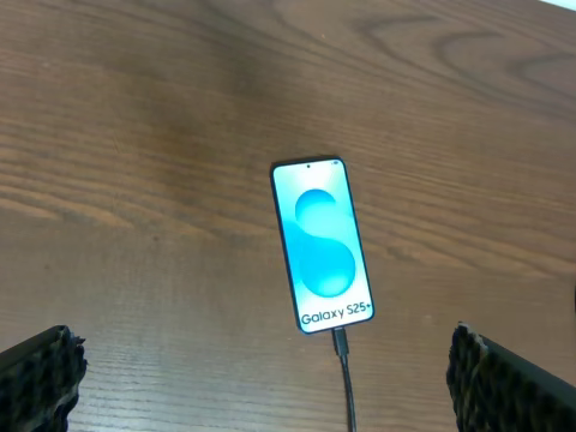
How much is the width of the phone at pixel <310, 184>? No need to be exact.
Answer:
7 centimeters
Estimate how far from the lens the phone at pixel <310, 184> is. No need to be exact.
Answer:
37 centimeters
